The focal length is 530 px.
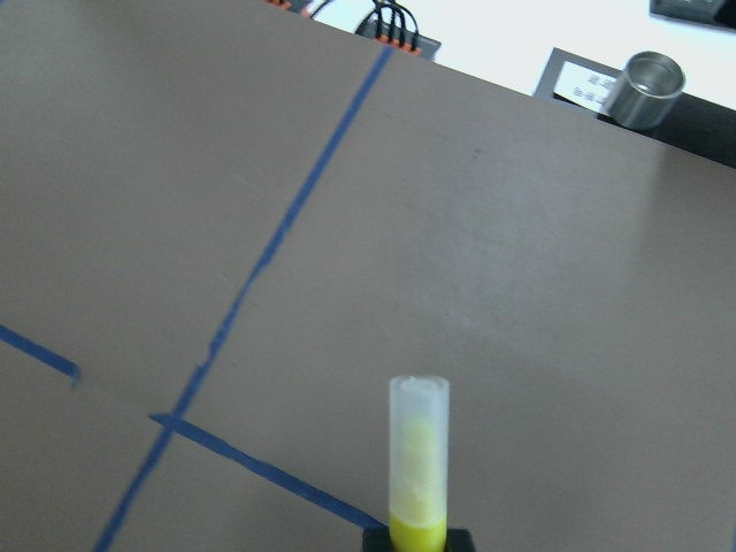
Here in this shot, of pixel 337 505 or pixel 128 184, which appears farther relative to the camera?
pixel 128 184

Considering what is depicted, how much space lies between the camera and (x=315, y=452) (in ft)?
1.279

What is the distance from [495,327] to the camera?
1.390 feet

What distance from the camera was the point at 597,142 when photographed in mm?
488

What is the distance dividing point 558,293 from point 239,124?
323 mm

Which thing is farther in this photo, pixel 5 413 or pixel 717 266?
pixel 717 266

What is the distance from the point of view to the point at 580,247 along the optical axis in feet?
1.472

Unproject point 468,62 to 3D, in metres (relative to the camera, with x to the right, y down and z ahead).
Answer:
(0.121, -0.259, 0.651)

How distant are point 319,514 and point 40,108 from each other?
1.478 ft

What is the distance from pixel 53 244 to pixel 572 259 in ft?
1.443

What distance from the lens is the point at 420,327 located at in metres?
0.424

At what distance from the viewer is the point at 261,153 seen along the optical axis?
486 mm

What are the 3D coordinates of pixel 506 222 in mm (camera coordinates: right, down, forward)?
(118, -45, 458)

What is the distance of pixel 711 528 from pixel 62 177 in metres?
0.590

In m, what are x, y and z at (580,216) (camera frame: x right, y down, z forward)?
(0.182, -0.050, 0.460)

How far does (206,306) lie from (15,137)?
10.19 inches

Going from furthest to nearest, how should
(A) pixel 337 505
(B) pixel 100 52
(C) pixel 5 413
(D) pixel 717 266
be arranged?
1. (B) pixel 100 52
2. (D) pixel 717 266
3. (C) pixel 5 413
4. (A) pixel 337 505

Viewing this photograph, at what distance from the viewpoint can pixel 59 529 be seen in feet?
1.218

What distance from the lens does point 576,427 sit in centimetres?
39.5

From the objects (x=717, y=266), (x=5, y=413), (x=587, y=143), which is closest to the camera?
(x=5, y=413)

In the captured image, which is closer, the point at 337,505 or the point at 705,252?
the point at 337,505

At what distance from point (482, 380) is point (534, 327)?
0.201 ft

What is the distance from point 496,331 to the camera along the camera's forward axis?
423 mm
